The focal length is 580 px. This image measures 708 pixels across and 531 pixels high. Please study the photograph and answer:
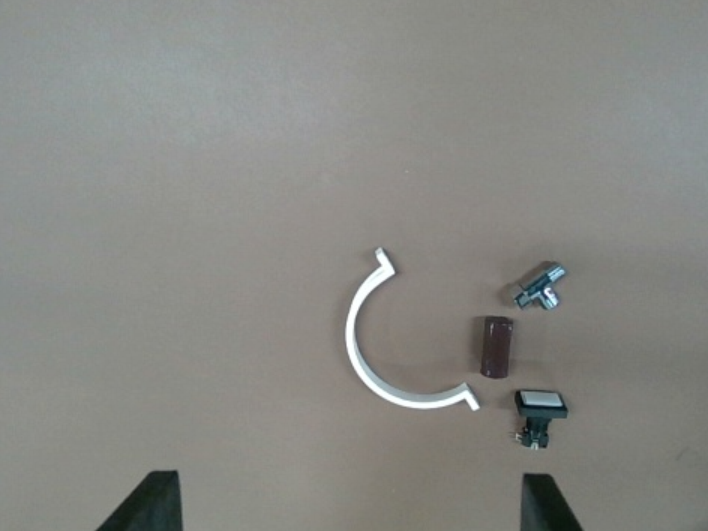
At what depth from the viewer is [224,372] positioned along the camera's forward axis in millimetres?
648

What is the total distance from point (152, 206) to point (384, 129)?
0.836 feet

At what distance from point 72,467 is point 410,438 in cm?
39.4

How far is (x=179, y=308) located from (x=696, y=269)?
553mm

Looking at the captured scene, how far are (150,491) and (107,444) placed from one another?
602mm

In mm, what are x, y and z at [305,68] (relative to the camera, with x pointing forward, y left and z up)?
(586, 47, 195)

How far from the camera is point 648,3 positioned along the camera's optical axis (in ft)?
1.807

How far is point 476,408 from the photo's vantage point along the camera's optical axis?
612 millimetres

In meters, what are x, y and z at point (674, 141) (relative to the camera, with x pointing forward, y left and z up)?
(0.570, -0.323, 0.125)

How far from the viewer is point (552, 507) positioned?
126mm

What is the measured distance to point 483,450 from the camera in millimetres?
642

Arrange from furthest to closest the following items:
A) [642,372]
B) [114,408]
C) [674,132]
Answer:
1. [114,408]
2. [642,372]
3. [674,132]

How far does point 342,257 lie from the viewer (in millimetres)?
616

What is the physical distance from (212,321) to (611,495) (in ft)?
1.618

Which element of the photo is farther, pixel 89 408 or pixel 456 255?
pixel 89 408

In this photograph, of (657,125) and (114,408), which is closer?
(657,125)

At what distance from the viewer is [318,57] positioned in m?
0.583

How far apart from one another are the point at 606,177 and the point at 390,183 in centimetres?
22.1

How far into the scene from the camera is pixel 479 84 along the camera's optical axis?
1.888ft

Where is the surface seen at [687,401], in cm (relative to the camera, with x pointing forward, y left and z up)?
(61.5, -37.0, -15.0)

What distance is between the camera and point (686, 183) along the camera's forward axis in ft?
1.890

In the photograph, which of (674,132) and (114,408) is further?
(114,408)

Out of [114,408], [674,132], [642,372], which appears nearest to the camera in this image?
[674,132]
